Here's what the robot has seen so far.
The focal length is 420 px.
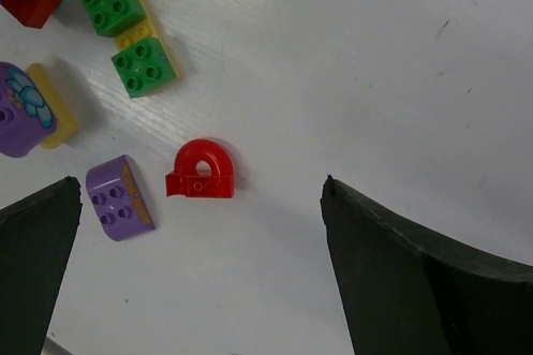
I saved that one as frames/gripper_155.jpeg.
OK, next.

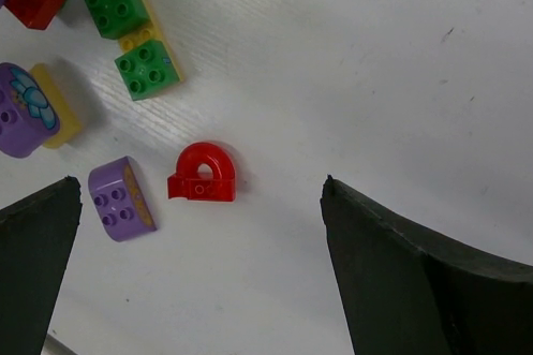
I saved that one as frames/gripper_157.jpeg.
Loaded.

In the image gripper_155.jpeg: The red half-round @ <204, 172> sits 16 cm from the gripper's fingertips.
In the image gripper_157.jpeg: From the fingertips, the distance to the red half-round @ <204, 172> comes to 16 cm.
